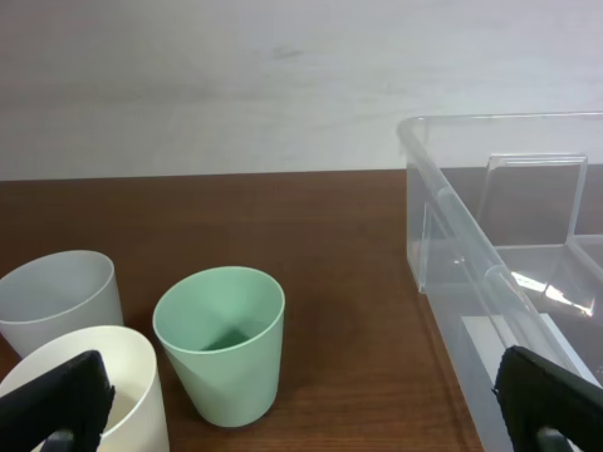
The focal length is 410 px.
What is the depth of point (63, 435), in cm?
8.0
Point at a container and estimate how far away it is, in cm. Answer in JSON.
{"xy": [559, 196], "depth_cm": 40.2}
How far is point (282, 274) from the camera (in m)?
0.409
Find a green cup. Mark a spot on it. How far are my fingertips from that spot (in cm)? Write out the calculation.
Where the fingertips would meet: pixel (303, 371), depth: about 9.5 cm
Green cup: pixel (219, 315), depth: about 29.1 cm
Forward = object depth - fingertip depth = 29.1 - 9.5 = 19.6 cm
Right of the fingertips: about -6.2 cm
Down from the fingertips: about 2.9 cm
Distance = sqrt(forward^2 + right^2 + down^2) = sqrt(19.6^2 + (-6.2)^2 + 2.9^2) = 20.8 cm
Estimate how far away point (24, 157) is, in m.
0.623
